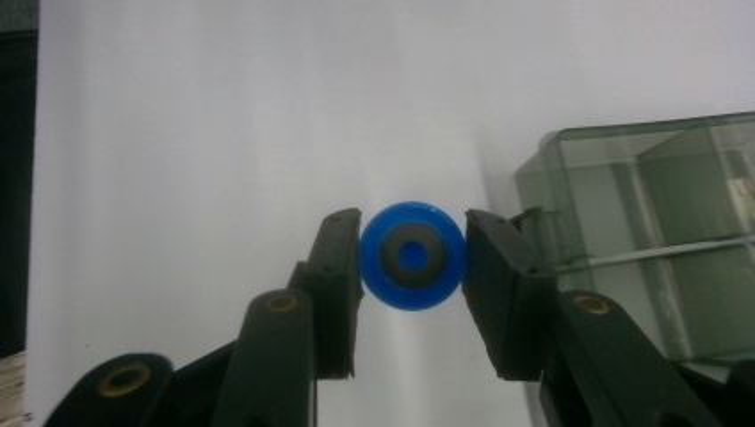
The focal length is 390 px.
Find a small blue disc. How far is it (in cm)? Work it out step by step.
Position in the image: (415, 214)
Endpoints: (412, 201), (412, 308)
Apparent span = 308 - 201 = 107 px
Real span ≈ 2.4 cm
Depth = focal length × real span / apparent span = 390 × 2.4 / 107 = 8.7 cm
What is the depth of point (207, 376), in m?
0.064
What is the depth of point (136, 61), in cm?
17.7
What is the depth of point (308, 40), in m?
0.188
